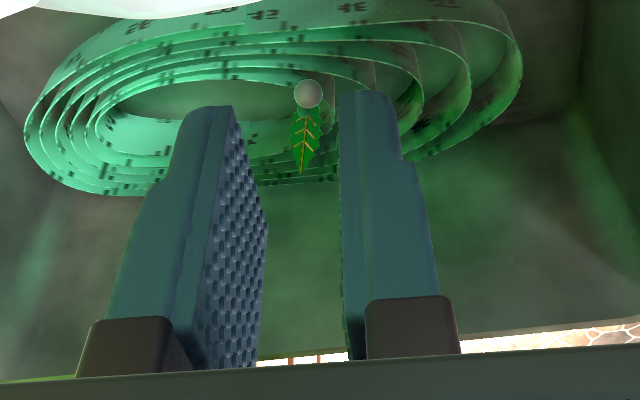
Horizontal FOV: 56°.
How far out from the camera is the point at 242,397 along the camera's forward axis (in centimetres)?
6.6

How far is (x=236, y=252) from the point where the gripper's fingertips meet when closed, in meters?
0.030

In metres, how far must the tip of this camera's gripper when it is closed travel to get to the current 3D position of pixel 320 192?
0.077

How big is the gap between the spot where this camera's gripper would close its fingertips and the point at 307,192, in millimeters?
78

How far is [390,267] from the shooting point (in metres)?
0.084

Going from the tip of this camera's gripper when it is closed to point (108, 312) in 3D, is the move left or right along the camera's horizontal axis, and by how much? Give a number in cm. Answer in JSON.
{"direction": "left", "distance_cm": 2.6}

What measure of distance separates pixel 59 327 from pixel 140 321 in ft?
0.414

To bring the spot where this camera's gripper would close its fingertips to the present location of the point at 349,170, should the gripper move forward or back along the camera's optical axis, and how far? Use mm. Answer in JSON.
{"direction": "back", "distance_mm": 31}

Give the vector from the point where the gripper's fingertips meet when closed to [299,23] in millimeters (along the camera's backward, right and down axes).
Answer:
(-35, -1, -42)

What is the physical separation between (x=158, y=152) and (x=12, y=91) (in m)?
0.056

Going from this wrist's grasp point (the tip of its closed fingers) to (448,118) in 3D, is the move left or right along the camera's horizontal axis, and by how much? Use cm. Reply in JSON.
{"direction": "right", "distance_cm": 4.5}

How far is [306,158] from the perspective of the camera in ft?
0.634

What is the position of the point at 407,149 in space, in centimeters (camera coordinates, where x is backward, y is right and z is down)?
(-19.5, 2.8, -1.6)

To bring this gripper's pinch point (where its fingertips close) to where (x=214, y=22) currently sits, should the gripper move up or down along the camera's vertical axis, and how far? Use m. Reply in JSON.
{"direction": "up", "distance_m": 0.042}

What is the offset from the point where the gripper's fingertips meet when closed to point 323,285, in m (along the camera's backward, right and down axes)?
(-0.048, 0.006, 0.033)

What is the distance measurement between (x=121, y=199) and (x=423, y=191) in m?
0.114

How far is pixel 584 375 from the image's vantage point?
63 mm

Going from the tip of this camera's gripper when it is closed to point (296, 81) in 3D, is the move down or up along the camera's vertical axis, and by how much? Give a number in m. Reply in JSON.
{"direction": "up", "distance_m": 0.028}

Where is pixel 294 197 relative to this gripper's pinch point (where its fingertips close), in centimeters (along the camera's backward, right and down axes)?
(-7.7, -0.4, 0.6)

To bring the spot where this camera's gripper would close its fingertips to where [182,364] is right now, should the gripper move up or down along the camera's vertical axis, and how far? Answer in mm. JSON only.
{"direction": "down", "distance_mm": 30}
